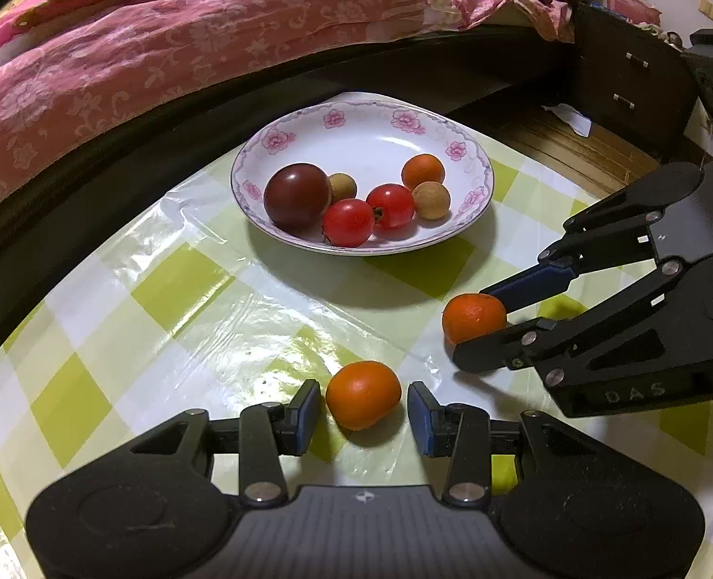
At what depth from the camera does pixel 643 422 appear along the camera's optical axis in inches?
5.68

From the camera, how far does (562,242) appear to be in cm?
14.9

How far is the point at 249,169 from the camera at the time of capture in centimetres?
23.2

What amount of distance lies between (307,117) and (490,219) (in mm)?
173

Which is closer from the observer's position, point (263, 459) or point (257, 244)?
point (263, 459)

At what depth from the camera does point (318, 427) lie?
0.506ft

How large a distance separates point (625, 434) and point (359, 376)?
0.527ft

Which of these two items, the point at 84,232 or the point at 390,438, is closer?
the point at 390,438

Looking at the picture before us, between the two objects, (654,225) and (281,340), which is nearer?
(654,225)

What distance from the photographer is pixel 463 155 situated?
0.245 meters

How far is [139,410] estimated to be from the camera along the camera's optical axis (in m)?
0.152

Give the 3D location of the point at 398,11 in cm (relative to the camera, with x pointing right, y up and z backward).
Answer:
(4.9, 35.3, -33.1)

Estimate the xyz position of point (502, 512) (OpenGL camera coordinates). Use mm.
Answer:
(26, -39, -48)

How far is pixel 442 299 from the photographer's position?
7.84 inches

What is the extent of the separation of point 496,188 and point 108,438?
12.65 inches

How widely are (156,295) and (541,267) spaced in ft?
0.733

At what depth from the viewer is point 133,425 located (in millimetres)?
146

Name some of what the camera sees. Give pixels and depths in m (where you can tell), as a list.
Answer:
- small orange [423, 172]: 0.222 m
- dark tomato [297, 196]: 0.189 m
- pink floral cover [128, 68]: 0.177 m
- smooth orange fruit [363, 395]: 0.139 m
- dark drawer cabinet [632, 87]
